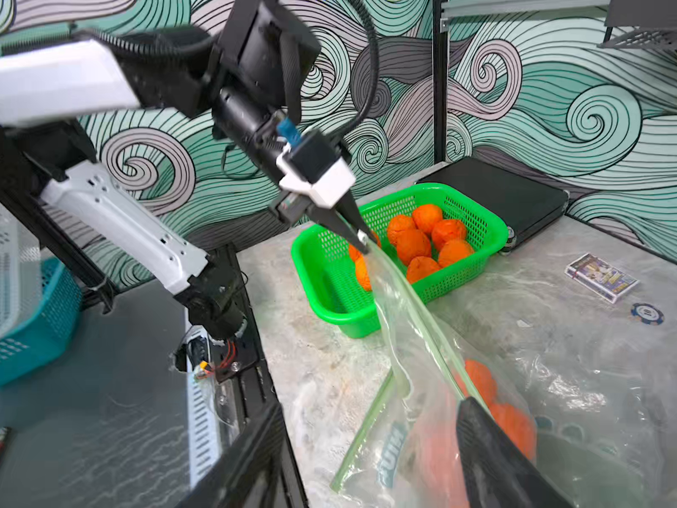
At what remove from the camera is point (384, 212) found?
2.089 feet

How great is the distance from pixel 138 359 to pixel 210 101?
487mm

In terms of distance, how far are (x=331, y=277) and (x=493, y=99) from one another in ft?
1.899

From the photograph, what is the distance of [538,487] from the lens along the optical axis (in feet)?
0.189

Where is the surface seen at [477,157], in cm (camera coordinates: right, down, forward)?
(40.2, -25.9, 78.8)

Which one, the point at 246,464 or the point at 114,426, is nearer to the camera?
the point at 246,464

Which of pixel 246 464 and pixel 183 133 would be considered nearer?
pixel 246 464

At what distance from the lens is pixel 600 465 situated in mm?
308

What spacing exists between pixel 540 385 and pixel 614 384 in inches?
3.80

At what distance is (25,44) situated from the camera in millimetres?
283

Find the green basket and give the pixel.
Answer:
[311,272]

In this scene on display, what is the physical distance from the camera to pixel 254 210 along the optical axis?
768 millimetres

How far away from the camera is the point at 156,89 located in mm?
272

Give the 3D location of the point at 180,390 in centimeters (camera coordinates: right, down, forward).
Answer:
(-25.8, 21.1, 49.8)

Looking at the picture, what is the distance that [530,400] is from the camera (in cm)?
37.1

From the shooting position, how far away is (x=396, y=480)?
344 millimetres

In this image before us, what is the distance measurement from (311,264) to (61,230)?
49.4 cm

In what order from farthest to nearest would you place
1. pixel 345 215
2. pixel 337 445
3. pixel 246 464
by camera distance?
pixel 337 445 > pixel 345 215 > pixel 246 464
